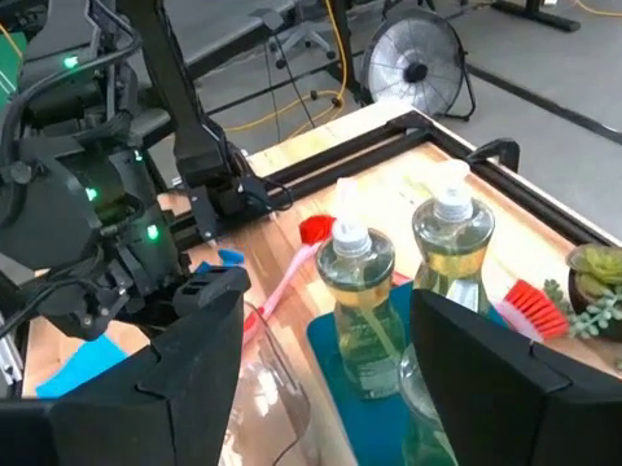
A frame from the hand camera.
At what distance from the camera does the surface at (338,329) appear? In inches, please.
15.8
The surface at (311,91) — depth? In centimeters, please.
282.8
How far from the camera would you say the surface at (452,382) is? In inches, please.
3.3
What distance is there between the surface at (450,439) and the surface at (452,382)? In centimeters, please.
1.3
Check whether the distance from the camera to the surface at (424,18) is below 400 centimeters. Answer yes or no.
yes
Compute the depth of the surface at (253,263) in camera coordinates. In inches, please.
24.7
